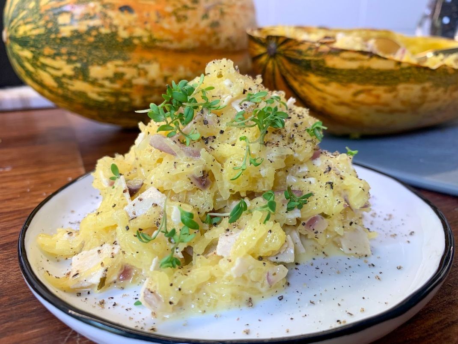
Estimate the actual length of the chicken piece at [93, 266]. Use cm.
about 2.3 centimeters
Can u tell how long the diced red onion at [169, 147] is
Use cm.
about 2.1 centimeters
Judging by the image, how wide do you think the chicken piece at [93, 266] is, in cm?
about 1.5 centimeters
i need the depth for the chicken piece at [93, 266]
Use cm.
about 21.6 centimeters
